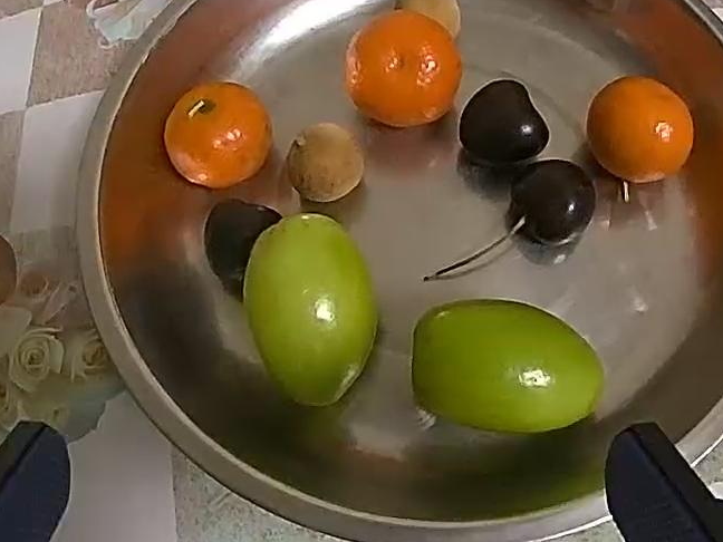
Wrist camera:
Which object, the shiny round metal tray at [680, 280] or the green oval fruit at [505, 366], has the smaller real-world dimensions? green oval fruit
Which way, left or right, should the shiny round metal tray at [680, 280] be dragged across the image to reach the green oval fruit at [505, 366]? left
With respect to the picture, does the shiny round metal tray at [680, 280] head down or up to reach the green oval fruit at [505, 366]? down
